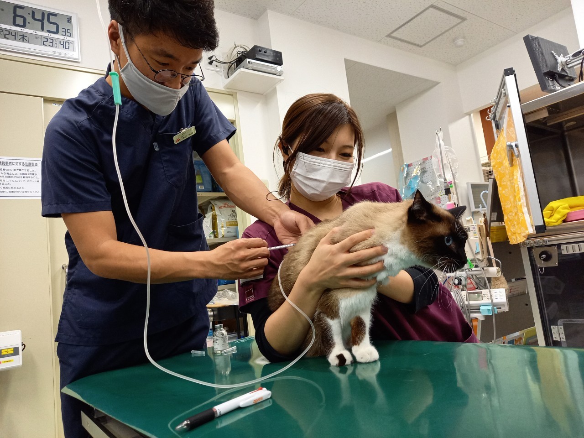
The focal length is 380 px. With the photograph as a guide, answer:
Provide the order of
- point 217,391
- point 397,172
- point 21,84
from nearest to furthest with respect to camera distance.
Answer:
point 217,391, point 21,84, point 397,172

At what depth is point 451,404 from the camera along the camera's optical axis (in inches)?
24.3

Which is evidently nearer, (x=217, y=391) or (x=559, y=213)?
(x=217, y=391)

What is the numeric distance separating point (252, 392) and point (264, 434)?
0.53 feet

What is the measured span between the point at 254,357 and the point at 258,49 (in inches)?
112

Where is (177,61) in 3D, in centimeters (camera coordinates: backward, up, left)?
(-107, 45, 32)

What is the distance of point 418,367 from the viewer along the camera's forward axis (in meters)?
0.85

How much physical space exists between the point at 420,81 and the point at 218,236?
3.61 meters

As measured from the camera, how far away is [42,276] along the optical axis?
252 cm

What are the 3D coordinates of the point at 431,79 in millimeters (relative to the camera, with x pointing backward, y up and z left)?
(-5082, 1886, -1886)

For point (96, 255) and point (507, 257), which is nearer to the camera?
point (96, 255)

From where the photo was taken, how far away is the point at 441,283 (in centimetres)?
139

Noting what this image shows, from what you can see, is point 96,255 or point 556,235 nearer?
point 96,255

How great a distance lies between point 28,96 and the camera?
262 cm

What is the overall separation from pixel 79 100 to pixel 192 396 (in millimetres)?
932

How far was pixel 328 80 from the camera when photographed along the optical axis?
406cm

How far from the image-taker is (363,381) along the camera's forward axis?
2.60ft

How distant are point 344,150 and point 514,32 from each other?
4.65 m

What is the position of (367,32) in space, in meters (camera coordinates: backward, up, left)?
(-4.40, 2.18, -0.88)

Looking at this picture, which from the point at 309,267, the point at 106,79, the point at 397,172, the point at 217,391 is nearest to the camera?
the point at 217,391

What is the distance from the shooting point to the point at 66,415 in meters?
1.19

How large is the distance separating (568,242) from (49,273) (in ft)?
10.6

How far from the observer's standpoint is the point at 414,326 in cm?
133
